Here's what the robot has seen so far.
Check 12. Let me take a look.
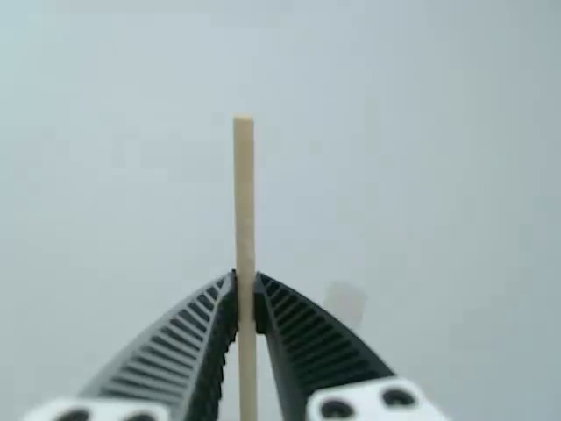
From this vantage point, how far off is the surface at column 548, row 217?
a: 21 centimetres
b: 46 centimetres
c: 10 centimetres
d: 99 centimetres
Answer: b
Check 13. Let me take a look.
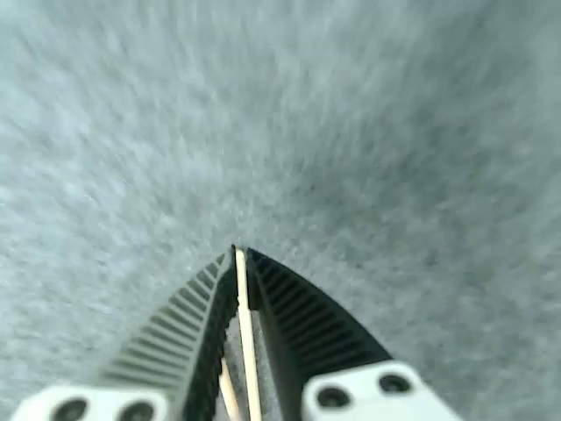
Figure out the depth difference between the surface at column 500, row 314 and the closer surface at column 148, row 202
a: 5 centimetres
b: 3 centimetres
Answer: b
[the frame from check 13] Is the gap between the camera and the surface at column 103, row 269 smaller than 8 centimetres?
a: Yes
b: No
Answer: b
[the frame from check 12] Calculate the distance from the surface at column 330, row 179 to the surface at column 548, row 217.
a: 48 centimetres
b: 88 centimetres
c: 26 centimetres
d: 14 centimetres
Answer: c
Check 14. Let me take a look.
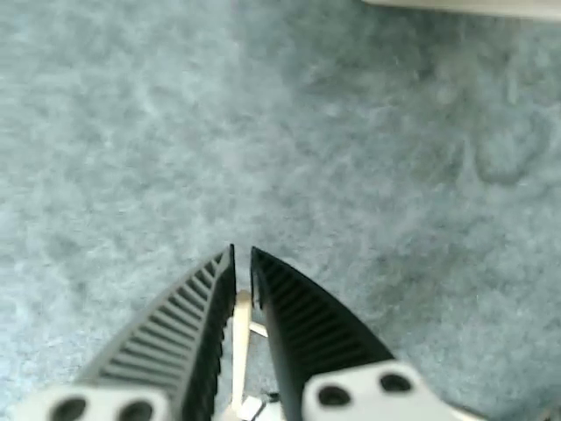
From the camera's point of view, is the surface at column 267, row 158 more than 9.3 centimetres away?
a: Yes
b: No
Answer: a
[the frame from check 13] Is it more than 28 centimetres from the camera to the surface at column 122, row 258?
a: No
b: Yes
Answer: a
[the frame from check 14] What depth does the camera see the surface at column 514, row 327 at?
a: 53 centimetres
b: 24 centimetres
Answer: b
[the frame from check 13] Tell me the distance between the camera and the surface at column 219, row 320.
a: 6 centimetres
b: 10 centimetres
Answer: b
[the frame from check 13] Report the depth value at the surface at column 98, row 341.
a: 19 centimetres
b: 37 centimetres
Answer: a
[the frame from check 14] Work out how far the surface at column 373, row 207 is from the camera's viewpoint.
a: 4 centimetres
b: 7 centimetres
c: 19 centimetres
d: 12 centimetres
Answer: c
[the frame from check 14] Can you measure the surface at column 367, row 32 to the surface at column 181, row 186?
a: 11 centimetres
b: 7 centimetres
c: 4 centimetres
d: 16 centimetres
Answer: a
